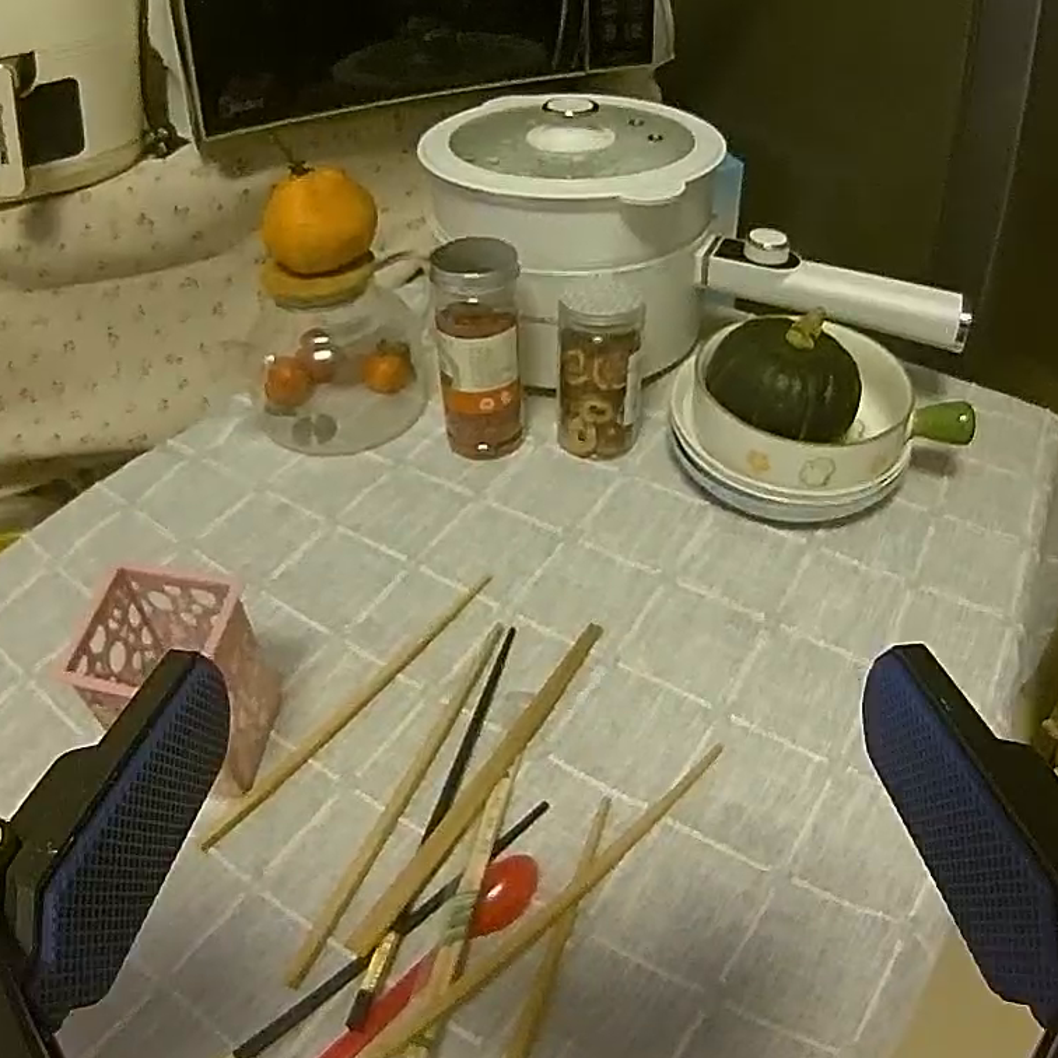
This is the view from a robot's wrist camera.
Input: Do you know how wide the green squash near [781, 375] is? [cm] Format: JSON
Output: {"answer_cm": 10}
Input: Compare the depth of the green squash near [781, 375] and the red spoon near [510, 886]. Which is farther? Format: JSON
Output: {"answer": "green squash"}
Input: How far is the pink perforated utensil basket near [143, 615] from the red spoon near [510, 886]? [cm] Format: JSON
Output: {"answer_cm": 22}
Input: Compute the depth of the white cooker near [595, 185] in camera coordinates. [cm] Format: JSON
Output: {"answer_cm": 55}
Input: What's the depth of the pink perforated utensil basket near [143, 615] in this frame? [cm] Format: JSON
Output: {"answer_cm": 40}
